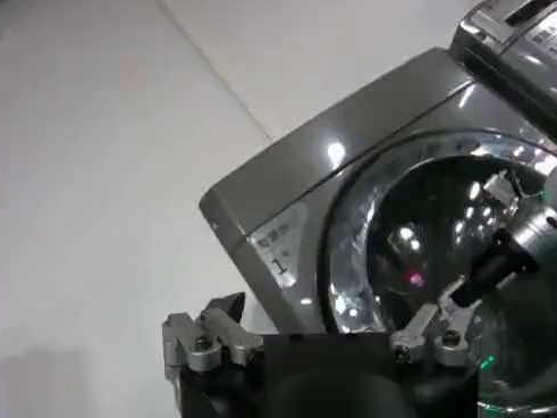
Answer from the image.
Prompt: Along the viewing direction, how far away is pixel (204,98)? [m]
Response: 1.89 m

Prompt: From this vantage point, how far off is pixel (505,42)? [m]
Response: 0.85 m

Prompt: How far away does pixel (205,44) sit from the point where this was shot? [m]
Response: 2.03 m

Prompt: From the camera's point of view, is pixel (231,143) or pixel (278,306) farther away?
Response: pixel (231,143)

Prompt: As seen in the photo, which lies farther from the camera: pixel (134,68) or pixel (404,103)?
Response: pixel (134,68)

Prompt: In the actual world, pixel (404,103) is how far from pixel (205,44)? [m]
Response: 1.54 m

